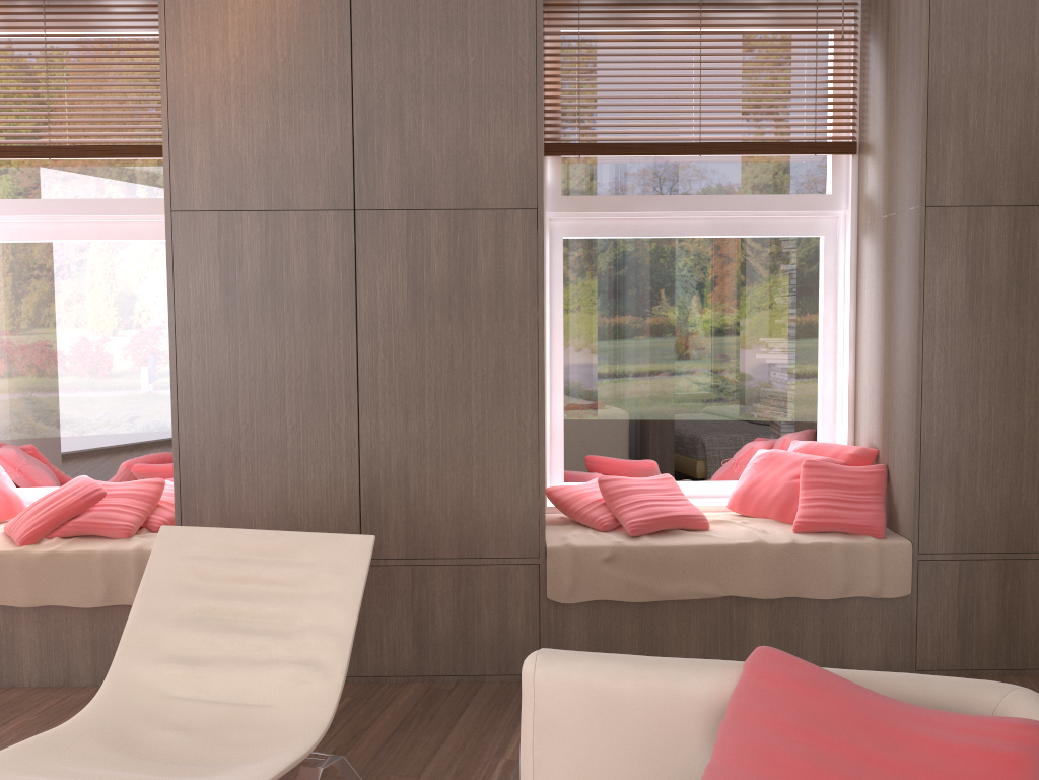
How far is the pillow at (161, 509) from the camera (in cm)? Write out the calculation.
Edge pixels: (172, 480), (148, 530)
Real size ≈ 23.9 cm
Apparent size = sqrt((172 - 148)^2 + (530 - 480)^2) = 55 px
Focal length ≈ 900 px
Depth = focal length * real size / apparent size = 900 * 23.9 / 55 = 391.1 cm
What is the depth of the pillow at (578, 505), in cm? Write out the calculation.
Edge pixels: (545, 488), (619, 525)
Real size ≈ 35.3 cm
Apparent size = sqrt((619 - 545)^2 + (525 - 488)^2) = 83 px
Depth = focal length * real size / apparent size = 900 * 35.3 / 83 = 382.8 cm
